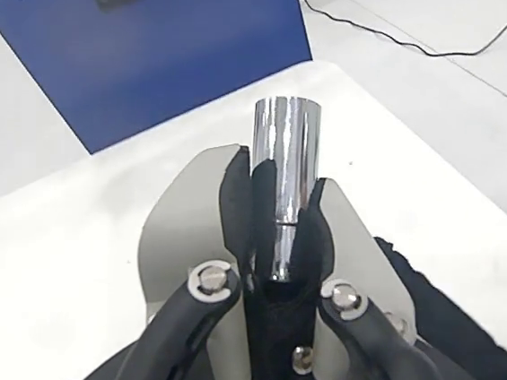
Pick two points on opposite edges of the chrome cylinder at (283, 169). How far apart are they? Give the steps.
True size ~ 5.5 cm
Endpoints: (279, 280), (287, 97)
Apparent size = sqrt((287 - 279)**2 + (280 - 97)**2) = 183 px
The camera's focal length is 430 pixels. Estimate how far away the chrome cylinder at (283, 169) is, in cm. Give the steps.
Depth = focal length * true size / apparent size = 430 * 5.5 / 183 = 12.9 cm
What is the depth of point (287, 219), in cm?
12.0
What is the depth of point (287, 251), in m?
0.12
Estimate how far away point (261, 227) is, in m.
0.12
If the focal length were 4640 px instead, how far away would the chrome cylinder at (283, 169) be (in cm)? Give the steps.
Depth = focal length * true size / apparent size = 4640 * 5.5 / 183 = 139.5 cm
